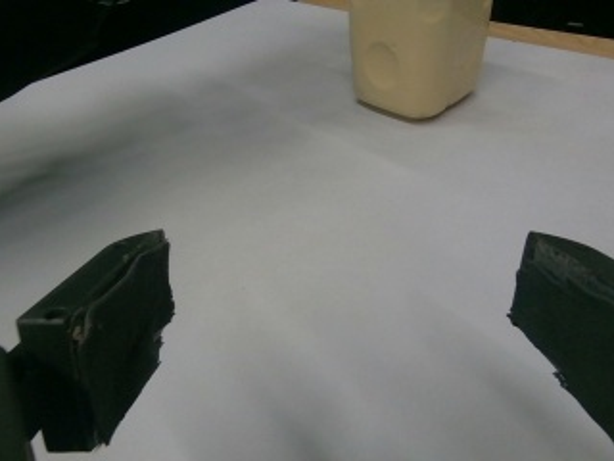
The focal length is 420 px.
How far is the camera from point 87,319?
0.206 feet

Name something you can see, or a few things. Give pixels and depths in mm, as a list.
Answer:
- white mat (296, 250): 236 mm
- cup (415, 52): 280 mm

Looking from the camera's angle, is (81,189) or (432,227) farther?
(81,189)

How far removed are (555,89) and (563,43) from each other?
0.137 m

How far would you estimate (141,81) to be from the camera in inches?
17.78

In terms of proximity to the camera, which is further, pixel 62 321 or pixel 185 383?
pixel 185 383

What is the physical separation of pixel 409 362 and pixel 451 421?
2.8 cm

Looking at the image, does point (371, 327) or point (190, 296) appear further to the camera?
point (190, 296)

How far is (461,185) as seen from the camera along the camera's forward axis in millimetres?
261

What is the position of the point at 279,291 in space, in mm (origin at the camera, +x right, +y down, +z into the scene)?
(-14, 31, 217)

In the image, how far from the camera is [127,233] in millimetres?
266

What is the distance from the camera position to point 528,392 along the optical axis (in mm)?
164

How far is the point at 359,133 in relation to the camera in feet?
1.052

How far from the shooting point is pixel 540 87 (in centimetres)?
33.9

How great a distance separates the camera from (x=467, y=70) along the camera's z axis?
0.312m

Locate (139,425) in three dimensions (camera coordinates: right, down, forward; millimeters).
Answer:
(-70, 82, 173)

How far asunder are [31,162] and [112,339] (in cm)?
35.6

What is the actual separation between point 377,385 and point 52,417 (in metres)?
0.134
